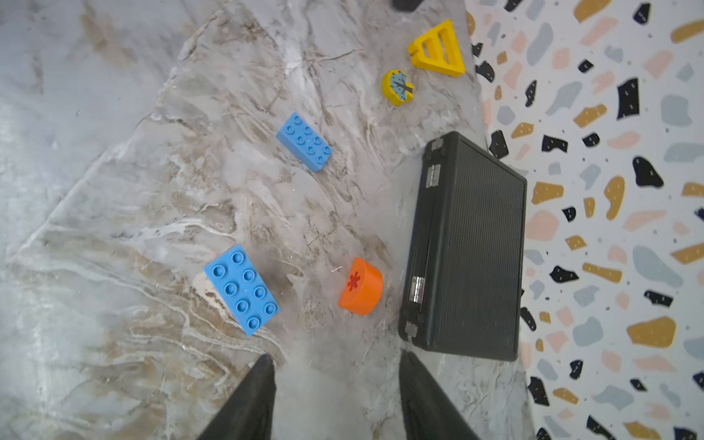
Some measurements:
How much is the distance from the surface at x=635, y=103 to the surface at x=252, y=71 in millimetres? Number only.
561
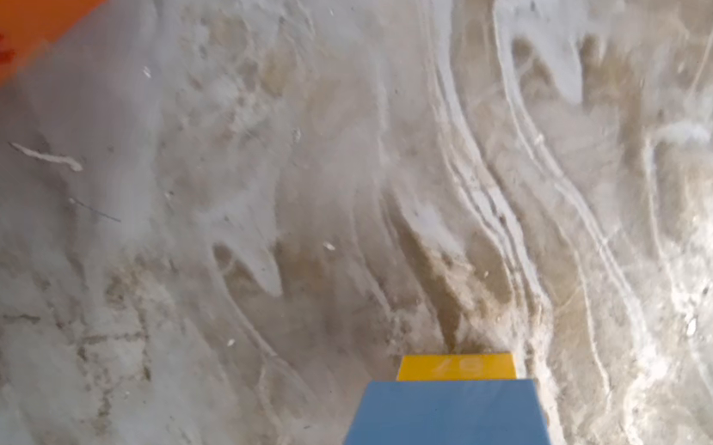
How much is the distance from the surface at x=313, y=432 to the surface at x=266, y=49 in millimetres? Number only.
100
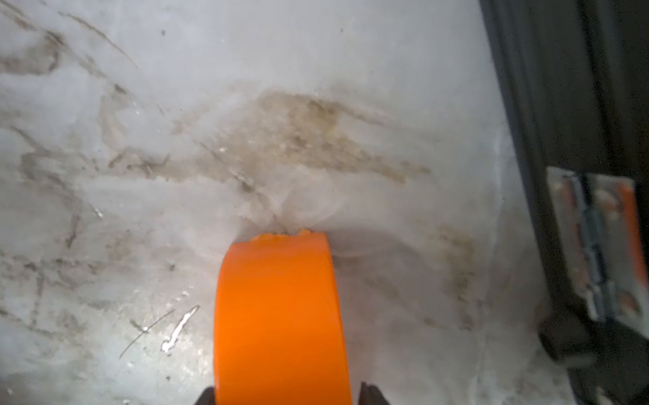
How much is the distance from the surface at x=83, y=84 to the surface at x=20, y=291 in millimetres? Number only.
68
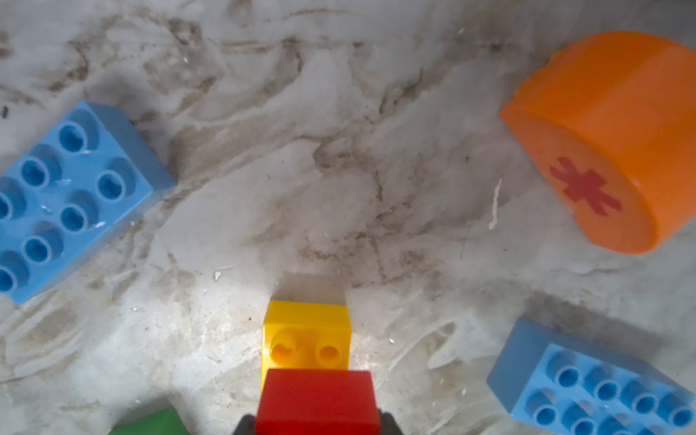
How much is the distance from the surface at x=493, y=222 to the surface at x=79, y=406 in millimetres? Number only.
189
